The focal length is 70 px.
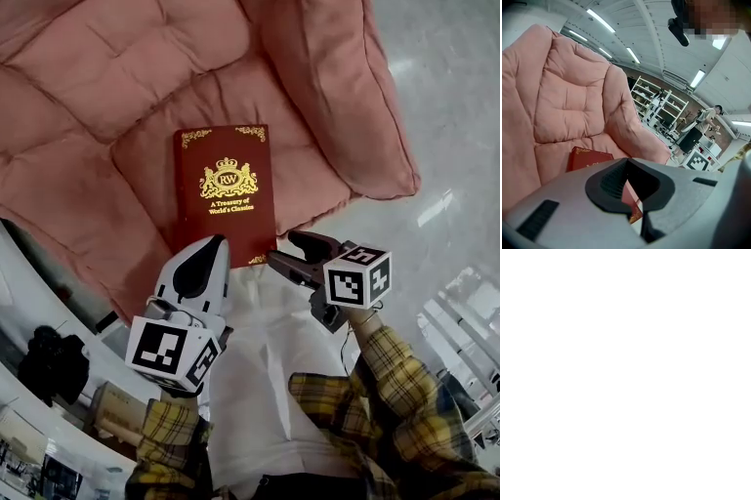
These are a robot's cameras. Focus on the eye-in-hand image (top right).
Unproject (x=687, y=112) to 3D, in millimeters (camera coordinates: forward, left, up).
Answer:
(3115, -3155, 607)

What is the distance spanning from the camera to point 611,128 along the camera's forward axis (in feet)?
1.364

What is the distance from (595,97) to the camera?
0.389 m

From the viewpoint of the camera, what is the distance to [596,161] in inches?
9.51

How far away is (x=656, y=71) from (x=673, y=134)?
3.577m

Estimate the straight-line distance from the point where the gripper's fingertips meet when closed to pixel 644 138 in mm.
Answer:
244

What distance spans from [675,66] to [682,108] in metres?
1.973

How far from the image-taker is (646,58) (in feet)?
9.376

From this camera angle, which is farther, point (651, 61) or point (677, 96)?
point (677, 96)

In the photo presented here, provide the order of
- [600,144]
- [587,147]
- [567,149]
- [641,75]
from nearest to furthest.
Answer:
[567,149], [587,147], [600,144], [641,75]

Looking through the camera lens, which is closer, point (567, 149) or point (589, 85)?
point (567, 149)

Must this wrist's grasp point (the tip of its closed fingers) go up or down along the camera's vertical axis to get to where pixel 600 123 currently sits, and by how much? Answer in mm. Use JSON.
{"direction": "up", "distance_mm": 55}

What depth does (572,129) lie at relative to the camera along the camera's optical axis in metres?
0.292

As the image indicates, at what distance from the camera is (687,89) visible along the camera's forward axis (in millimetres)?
2861

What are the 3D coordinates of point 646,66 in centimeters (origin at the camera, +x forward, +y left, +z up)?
(353.2, -120.6, 341.4)

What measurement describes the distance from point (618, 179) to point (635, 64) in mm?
5481

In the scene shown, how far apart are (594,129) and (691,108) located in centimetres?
453.0

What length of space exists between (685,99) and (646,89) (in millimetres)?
2187

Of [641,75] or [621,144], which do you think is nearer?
[621,144]

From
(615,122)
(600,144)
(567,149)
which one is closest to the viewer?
(567,149)

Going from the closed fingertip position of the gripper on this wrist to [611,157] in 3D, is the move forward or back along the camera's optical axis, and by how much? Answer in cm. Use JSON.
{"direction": "forward", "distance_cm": 18.6}

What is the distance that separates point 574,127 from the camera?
0.303 meters

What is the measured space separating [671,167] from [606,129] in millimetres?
415

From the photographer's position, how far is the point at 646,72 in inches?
154.38

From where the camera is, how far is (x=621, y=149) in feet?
1.263

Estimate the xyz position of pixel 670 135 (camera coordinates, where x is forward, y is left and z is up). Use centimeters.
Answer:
(323.6, -211.1, -53.9)

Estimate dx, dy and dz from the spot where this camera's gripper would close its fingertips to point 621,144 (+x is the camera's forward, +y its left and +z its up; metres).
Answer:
(0.273, 0.037, -0.059)
